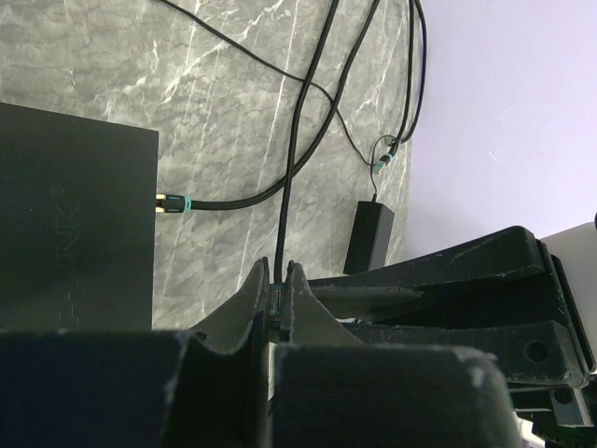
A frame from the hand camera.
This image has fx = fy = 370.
Operator: Tell me: the surface at 534,33 or the surface at 217,289, which is nearer the camera?
[A] the surface at 534,33
[B] the surface at 217,289
Robot: [B]
Operator: What depth does the camera see the surface at 201,173 at?
[A] 18.8 centimetres
[B] 27.3 centimetres
[C] 57.8 centimetres
[D] 39.7 centimetres
Robot: [B]
Operator: Is the surface at 418,86 more in the foreground than the surface at 524,43?
[A] Yes
[B] No
Robot: [B]
Operator: Depth of the surface at 250,22 from the viewer?
[A] 83.8 centimetres
[B] 29.3 centimetres
[C] 49.6 centimetres
[D] 141.6 centimetres
Robot: [B]
Operator: What distance is the surface at 433,406 from the camera at?
[A] 6.0 centimetres
[B] 3.0 centimetres
[C] 4.2 centimetres
Robot: [B]
Operator: how far between the surface at 433,406 and the surface at 201,173
[A] 26.3 centimetres
[B] 5.7 centimetres
[C] 2.6 centimetres
[D] 12.2 centimetres
Robot: [A]
Operator: What's the straight distance from the surface at 534,33 over to the surface at 217,289?
[A] 61.8 centimetres
[B] 37.7 centimetres
[C] 23.0 centimetres
Robot: [A]
